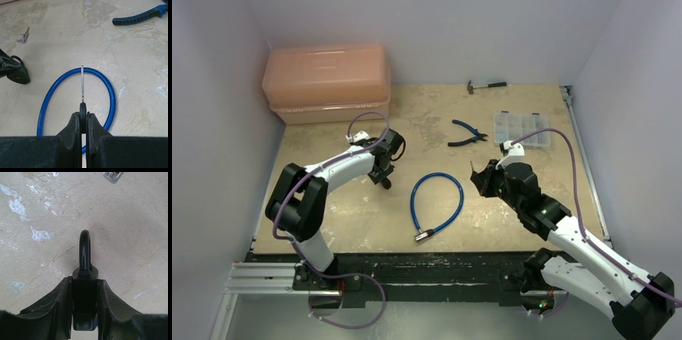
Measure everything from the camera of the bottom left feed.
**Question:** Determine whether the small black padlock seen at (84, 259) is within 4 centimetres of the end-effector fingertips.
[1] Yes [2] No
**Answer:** 1

